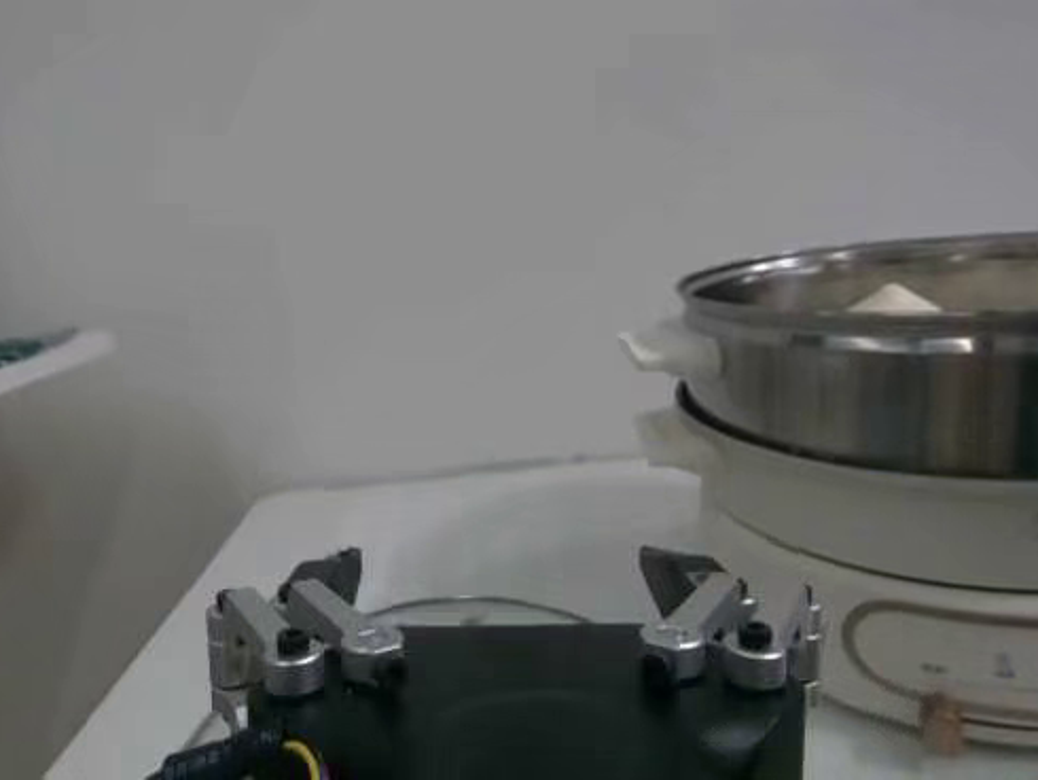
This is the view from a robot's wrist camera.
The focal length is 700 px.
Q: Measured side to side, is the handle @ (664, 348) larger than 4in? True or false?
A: false
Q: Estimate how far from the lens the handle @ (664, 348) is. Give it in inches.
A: about 16in
